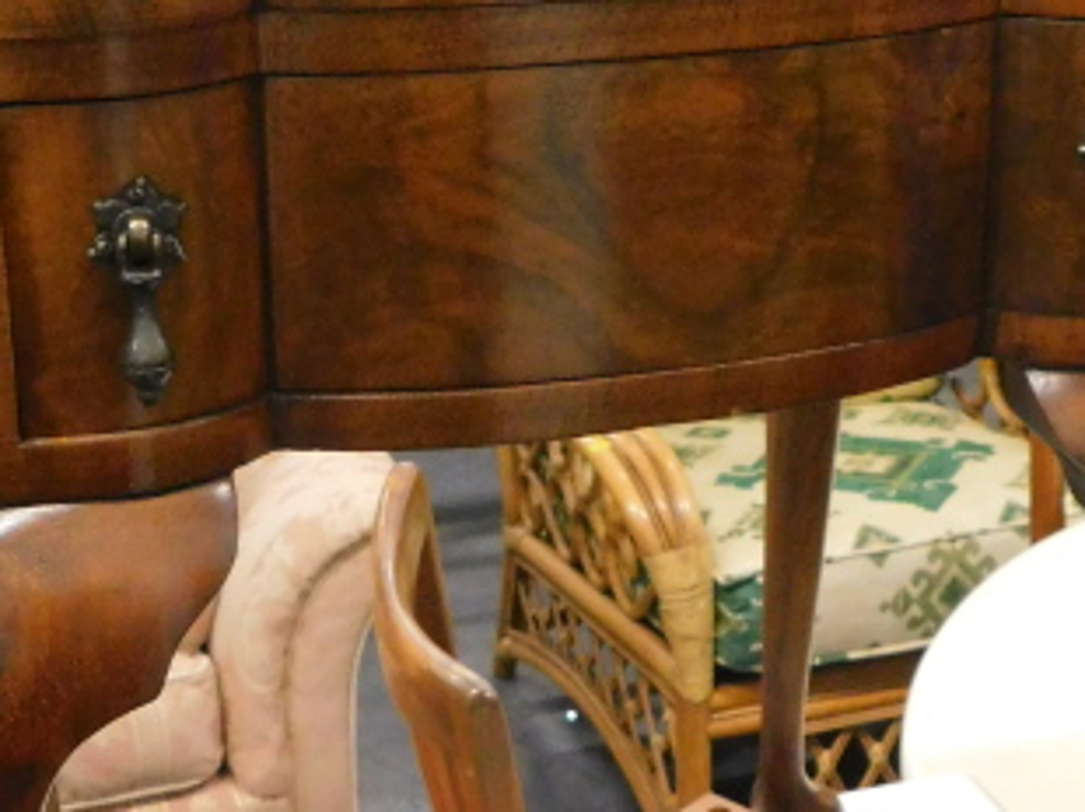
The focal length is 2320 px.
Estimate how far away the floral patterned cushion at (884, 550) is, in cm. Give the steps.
Edge pixels: (710, 555), (1028, 505)
True size ≈ 32.6 cm
Apparent size = √((1028 − 710)² + (555 − 505)²) = 322 px
Distance from the camera = focal length × true size / apparent size = 2320 × 32.6 / 322 = 234.9 cm
